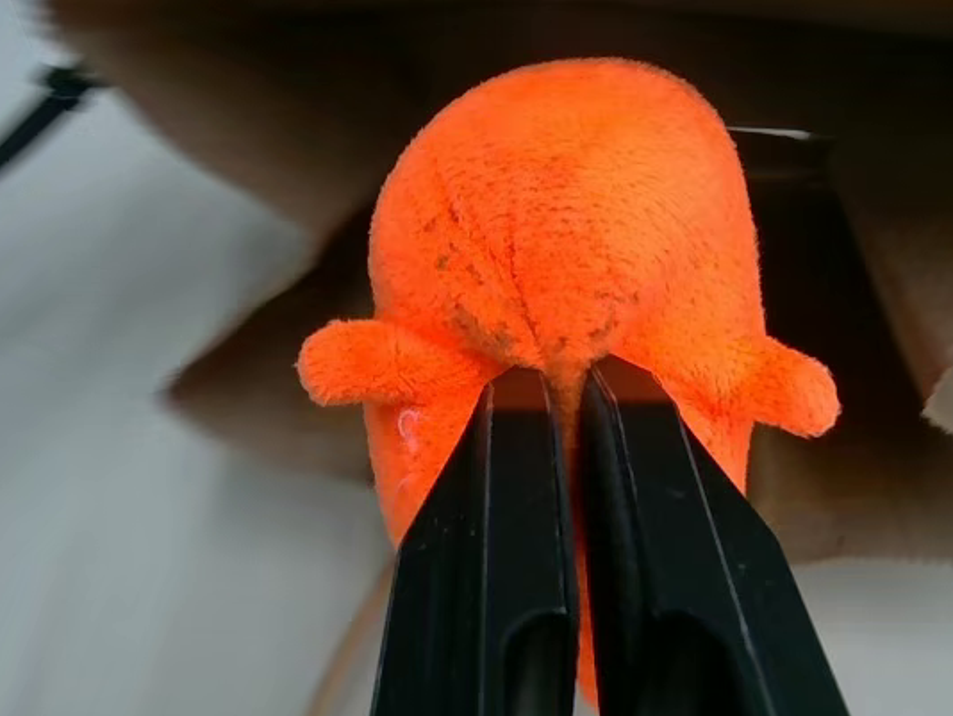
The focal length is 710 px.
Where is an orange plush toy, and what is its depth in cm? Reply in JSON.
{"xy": [564, 222], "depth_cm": 9.8}
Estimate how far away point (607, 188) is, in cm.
9.9
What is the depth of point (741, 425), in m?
0.11
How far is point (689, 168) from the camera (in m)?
0.11
